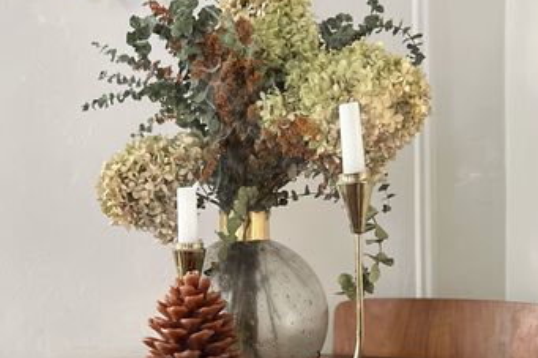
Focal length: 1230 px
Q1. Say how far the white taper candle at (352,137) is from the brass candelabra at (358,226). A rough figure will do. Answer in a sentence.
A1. In the real scene, the white taper candle at (352,137) and the brass candelabra at (358,226) are separated by 0.1 m, point to point.

